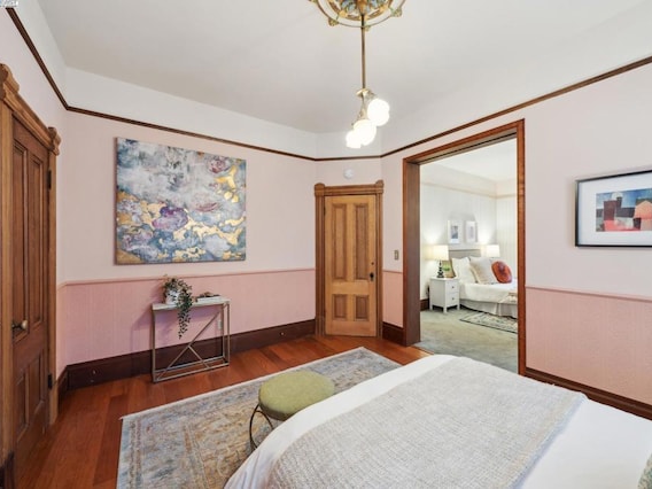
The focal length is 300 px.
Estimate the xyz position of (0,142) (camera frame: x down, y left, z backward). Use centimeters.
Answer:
(-48, 154, -151)

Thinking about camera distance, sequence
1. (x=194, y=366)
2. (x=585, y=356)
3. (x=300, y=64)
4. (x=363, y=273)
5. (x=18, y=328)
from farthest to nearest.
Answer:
1. (x=363, y=273)
2. (x=194, y=366)
3. (x=300, y=64)
4. (x=585, y=356)
5. (x=18, y=328)

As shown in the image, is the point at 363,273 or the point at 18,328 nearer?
the point at 18,328

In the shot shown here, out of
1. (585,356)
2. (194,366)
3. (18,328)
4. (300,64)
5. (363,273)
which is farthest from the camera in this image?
(363,273)

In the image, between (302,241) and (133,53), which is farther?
(302,241)

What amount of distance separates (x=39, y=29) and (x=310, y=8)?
5.80 ft

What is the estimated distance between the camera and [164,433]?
2083 mm

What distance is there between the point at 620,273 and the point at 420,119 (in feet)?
7.83

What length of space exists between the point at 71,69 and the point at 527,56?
12.8ft

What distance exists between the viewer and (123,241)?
2928mm

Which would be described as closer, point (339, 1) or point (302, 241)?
point (339, 1)

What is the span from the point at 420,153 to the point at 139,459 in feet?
11.7

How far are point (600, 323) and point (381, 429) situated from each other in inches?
80.3

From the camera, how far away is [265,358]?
11.1ft

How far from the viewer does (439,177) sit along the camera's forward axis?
19.0 feet

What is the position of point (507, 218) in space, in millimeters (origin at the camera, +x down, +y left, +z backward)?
(-598, -4222, -6671)

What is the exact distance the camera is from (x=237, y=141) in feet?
11.7

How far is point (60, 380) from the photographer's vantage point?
2570 mm

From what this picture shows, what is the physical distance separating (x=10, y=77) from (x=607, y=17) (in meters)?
3.57

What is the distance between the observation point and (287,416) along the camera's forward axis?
63.5 inches

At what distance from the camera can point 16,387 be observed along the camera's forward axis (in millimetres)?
1722

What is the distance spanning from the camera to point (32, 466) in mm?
1828

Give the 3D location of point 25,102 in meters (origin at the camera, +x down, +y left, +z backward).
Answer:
(-0.81, 1.71, -1.81)
